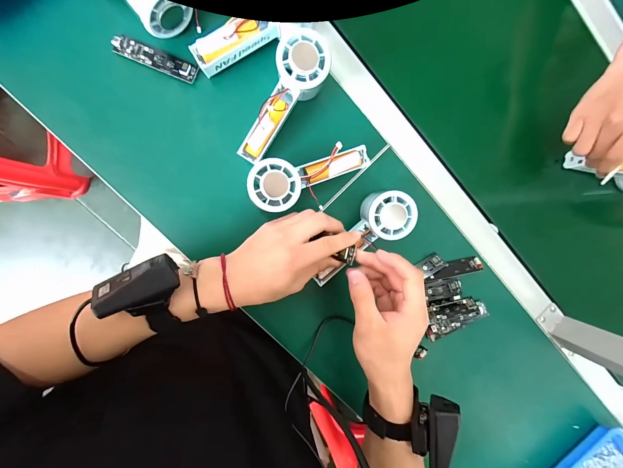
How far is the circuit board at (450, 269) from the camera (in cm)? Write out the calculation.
Edges: (425, 278), (483, 264)
Physical size ≈ 8.6 cm
Size in pixels = √((483 − 425)² + (278 − 264)²) = 60 px
Focal length ≈ 270 px
Distance from the camera = focal length × physical size ÷ size in pixels = 270 × 8.6 ÷ 60 = 38.7 cm
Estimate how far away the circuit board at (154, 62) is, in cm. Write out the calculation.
Edges: (111, 40), (197, 76)
Physical size ≈ 10.8 cm
Size in pixels = √((197 − 111)² + (76 − 40)²) = 93 px
Distance from the camera = focal length × physical size ÷ size in pixels = 270 × 10.8 ÷ 93 = 31.4 cm
